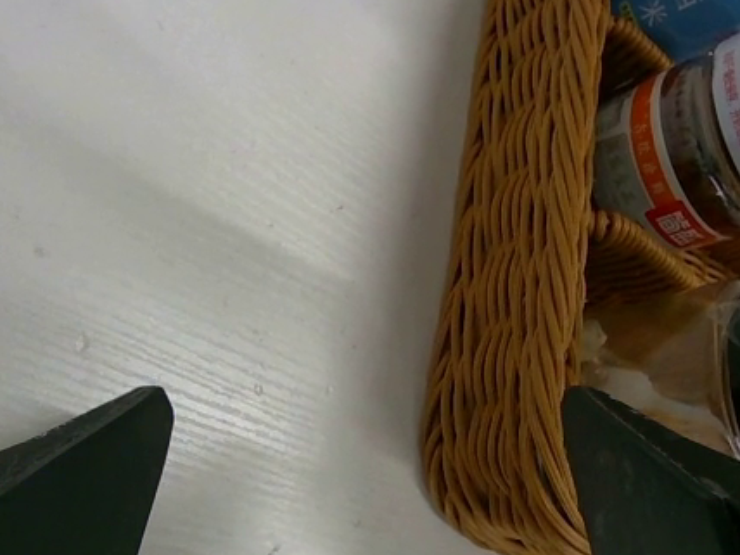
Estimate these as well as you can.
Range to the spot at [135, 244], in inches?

7 in

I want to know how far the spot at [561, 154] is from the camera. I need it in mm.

207 mm

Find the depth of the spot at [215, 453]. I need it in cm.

18 cm

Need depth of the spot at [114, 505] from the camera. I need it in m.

0.12 m

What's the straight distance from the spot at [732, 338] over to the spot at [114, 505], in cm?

15 cm

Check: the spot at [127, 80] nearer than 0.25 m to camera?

yes

